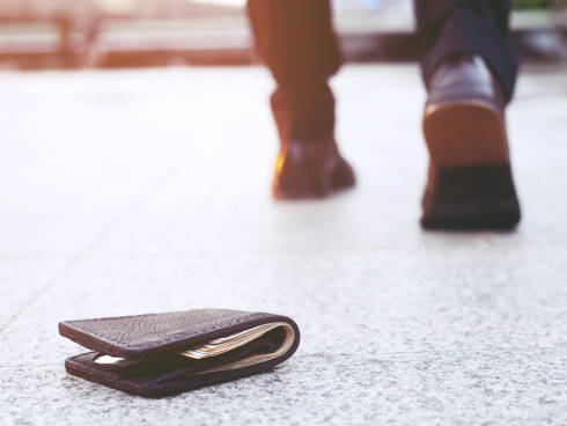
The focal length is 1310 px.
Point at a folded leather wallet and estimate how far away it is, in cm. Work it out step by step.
Position in the image: (177, 349)
Edge pixels: (66, 360), (297, 342)
Size in the image = √((297 − 66)² + (360 − 342)²) = 232 px
Physical size ≈ 14.3 cm
Distance from the camera = focal length × physical size / size in the image = 1310 × 14.3 / 232 = 80.7 cm
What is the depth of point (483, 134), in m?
1.19
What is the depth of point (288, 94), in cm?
154.7
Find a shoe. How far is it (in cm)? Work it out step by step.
Position in the image: (468, 152)
Edge pixels: (461, 57), (472, 228)
Size in the image = √((472 − 461)² + (228 − 57)²) = 171 px
Physical size ≈ 16.0 cm
Distance from the camera = focal length × physical size / size in the image = 1310 × 16.0 / 171 = 122.6 cm
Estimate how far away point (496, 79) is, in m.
1.23
